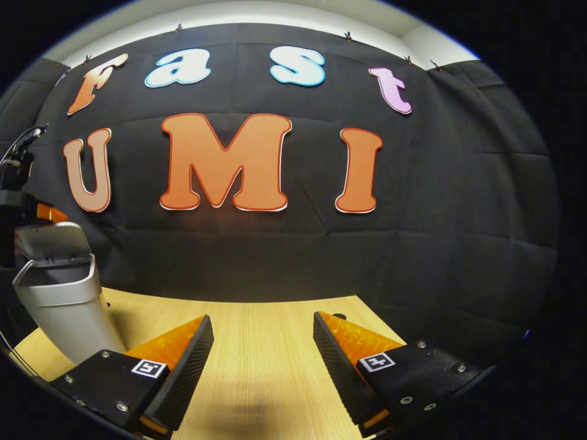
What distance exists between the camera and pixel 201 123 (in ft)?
1.488

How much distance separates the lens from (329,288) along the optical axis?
69.1 cm

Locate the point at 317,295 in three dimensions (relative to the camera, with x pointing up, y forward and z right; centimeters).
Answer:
(-30.6, 69.0, 9.7)

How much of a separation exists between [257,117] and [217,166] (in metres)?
0.189

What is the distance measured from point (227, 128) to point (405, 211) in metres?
0.649

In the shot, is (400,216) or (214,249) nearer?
(214,249)

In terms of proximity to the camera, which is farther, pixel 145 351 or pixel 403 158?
pixel 403 158

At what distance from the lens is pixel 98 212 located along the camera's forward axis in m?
0.433

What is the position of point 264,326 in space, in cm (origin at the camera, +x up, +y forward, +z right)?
(-35.6, 52.8, -7.3)

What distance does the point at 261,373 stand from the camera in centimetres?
33.8

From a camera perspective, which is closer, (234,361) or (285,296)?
(234,361)

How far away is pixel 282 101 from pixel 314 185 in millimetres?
289

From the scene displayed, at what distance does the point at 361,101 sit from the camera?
1.754 feet

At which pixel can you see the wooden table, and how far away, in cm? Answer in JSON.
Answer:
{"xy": [260, 323], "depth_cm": 54.0}

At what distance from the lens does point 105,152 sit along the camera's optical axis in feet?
1.269

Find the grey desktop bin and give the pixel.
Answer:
(65, 310)

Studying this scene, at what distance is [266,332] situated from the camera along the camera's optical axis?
49.9 centimetres

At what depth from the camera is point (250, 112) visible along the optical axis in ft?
1.573

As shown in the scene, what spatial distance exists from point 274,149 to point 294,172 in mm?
89
